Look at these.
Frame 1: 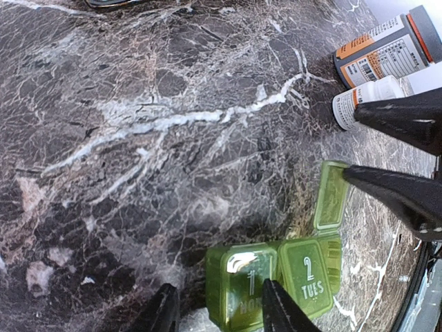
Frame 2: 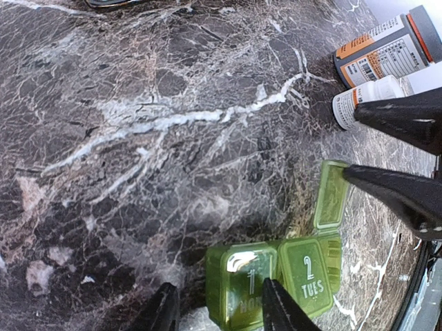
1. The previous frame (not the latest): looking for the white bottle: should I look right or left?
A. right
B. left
A.
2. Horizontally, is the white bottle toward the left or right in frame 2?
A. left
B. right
B.
